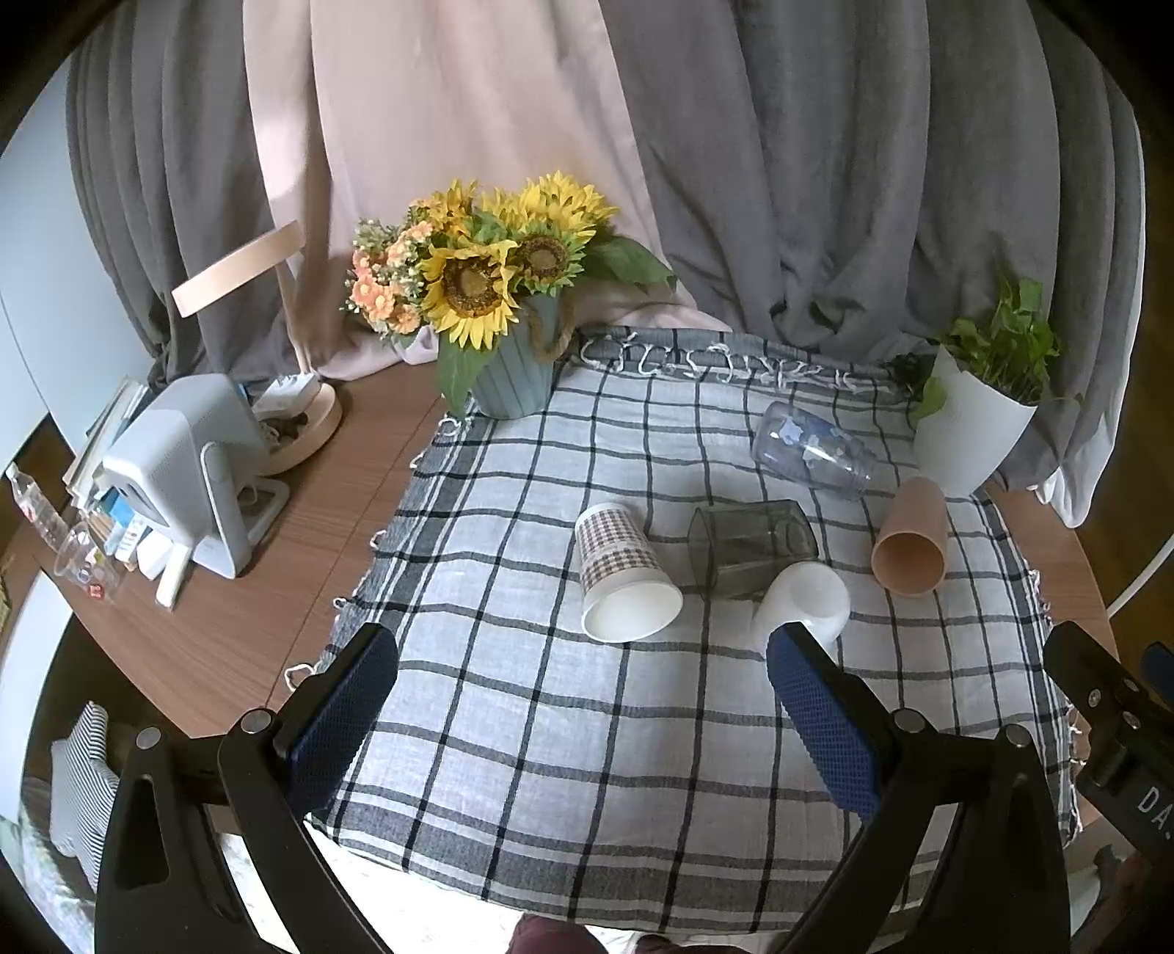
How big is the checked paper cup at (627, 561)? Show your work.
Physical size ≈ 10.7 cm
Edges: (623, 505), (634, 641)
Apparent size = √((634 − 623)² + (641 − 505)²) = 136 px
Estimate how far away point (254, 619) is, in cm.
35.7
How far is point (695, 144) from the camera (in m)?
0.36
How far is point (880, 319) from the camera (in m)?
0.43
